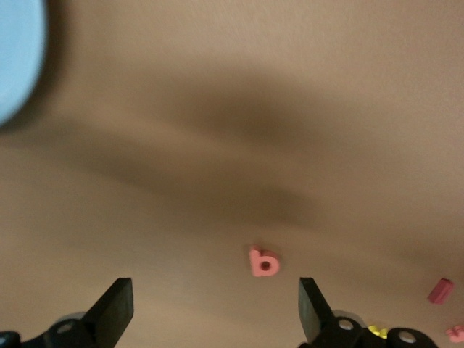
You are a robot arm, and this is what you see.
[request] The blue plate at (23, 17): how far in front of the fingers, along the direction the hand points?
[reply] 2.6cm
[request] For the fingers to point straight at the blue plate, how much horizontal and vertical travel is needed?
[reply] left: 12.2cm / up: 16.1cm
